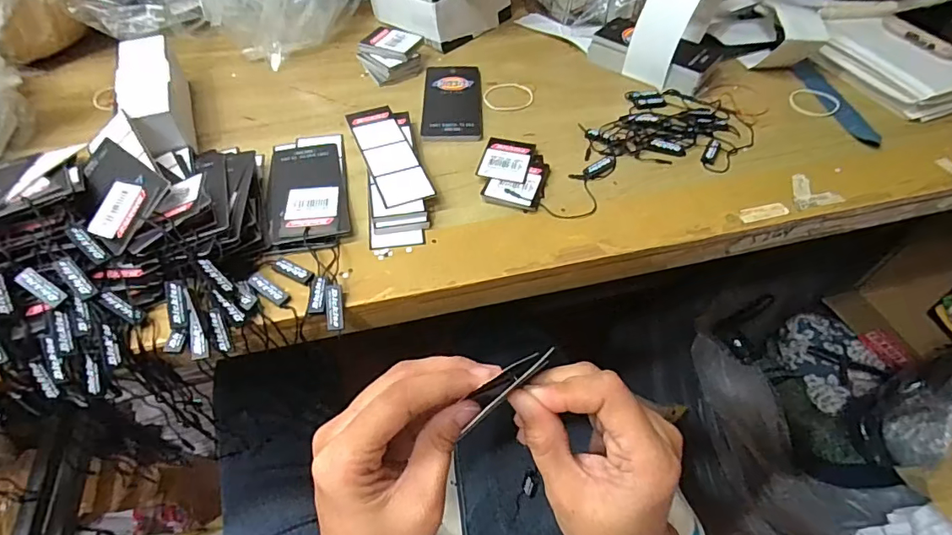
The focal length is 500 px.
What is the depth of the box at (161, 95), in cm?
39.8
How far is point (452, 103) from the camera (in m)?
0.43
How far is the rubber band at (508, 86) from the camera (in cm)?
44.3
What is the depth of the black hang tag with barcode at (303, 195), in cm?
36.1
